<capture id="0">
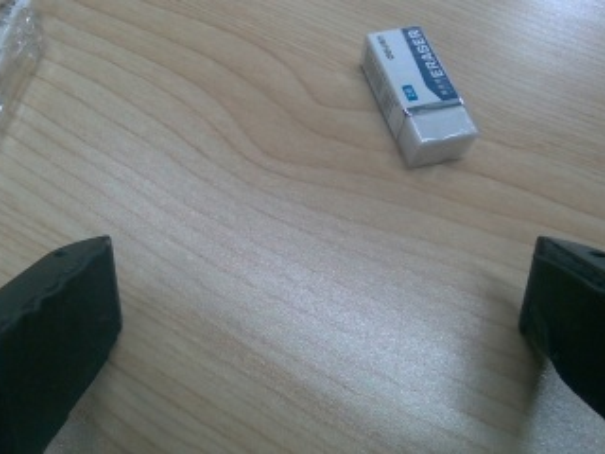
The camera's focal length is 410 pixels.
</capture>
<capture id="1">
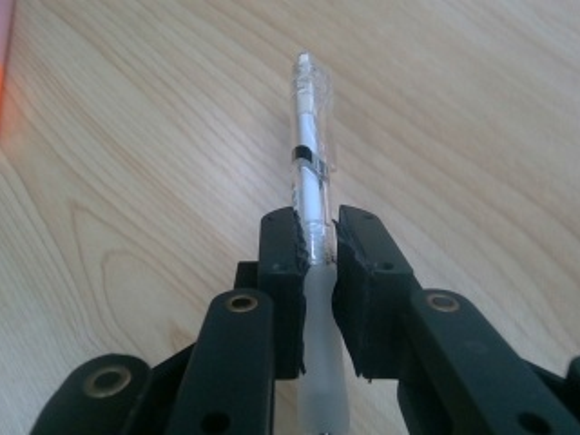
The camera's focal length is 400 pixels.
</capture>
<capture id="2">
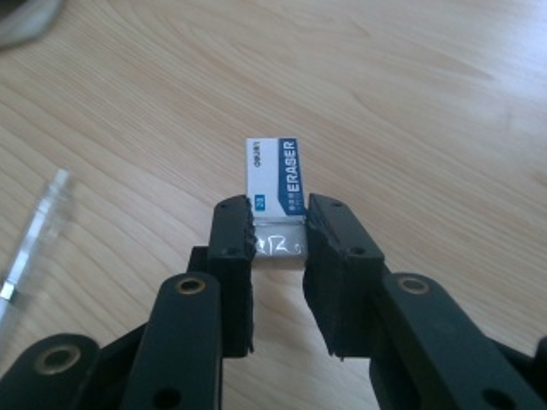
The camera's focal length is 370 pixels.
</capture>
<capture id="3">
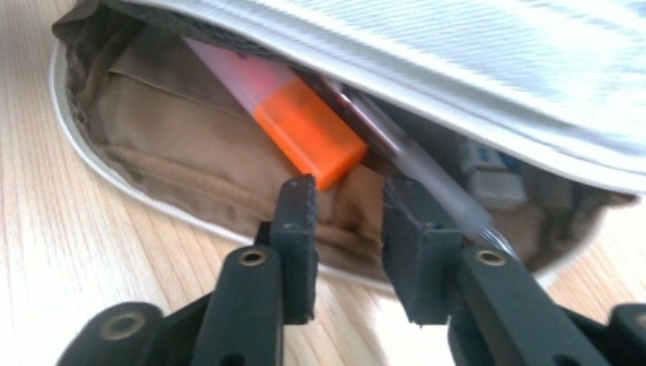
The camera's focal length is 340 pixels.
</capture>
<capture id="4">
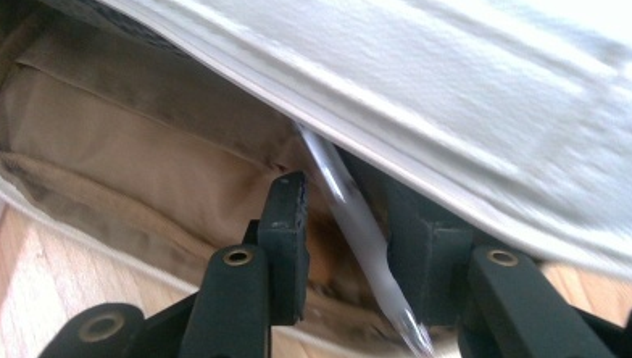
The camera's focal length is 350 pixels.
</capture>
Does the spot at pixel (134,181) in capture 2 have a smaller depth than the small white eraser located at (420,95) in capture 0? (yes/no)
no
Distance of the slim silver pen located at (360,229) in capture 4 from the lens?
0.094 m
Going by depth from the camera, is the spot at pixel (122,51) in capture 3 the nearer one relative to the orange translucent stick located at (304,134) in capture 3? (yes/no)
no
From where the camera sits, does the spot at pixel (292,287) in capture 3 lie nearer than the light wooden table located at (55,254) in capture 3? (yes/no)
yes
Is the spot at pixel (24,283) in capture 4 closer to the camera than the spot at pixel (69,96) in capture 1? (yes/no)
yes
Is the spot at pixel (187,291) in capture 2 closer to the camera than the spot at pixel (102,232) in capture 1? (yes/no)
yes
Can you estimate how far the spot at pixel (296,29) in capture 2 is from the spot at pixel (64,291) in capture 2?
0.194 m
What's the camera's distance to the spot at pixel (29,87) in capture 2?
0.209 m
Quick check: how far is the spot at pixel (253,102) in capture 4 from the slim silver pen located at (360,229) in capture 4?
0.067 m
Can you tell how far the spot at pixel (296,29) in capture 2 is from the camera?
0.230 m
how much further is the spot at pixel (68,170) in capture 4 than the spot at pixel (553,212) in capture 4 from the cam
0.063 m
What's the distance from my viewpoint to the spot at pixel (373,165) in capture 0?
0.118 m
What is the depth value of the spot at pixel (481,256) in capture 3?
0.067 m
